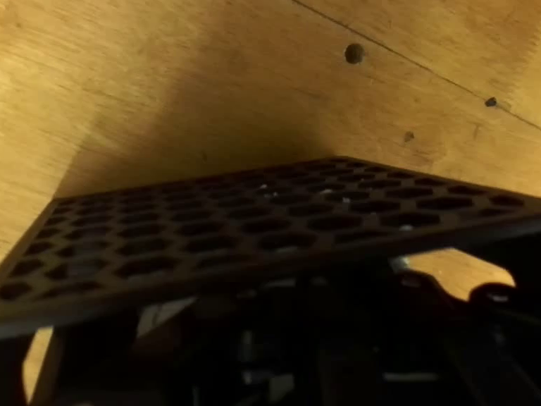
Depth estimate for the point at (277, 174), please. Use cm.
21.5 cm

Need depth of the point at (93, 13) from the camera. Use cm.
20.7 cm

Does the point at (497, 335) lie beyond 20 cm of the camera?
No

